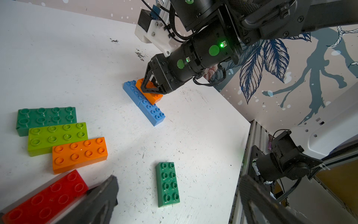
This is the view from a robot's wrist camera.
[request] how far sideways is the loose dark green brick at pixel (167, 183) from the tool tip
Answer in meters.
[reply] left: 0.018 m
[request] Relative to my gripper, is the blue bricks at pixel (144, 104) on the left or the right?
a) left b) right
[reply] a
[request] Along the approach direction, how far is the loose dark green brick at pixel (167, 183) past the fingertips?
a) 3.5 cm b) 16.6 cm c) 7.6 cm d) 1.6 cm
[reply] c
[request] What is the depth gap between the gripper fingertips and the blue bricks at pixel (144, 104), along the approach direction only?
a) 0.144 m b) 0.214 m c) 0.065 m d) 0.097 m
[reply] b
